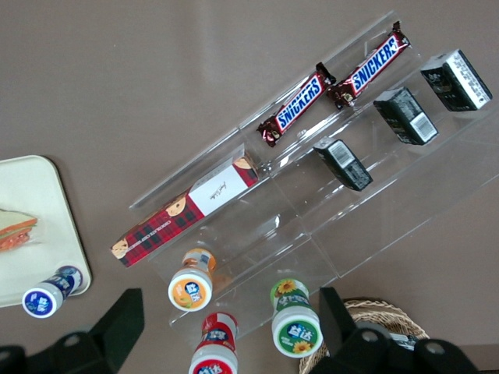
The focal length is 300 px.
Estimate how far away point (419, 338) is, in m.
0.519
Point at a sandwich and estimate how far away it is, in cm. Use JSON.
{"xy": [16, 225], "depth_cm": 53.2}
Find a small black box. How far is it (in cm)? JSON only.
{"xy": [398, 105], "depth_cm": 35.8}
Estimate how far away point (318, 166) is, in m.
0.517
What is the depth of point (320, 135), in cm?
50.5
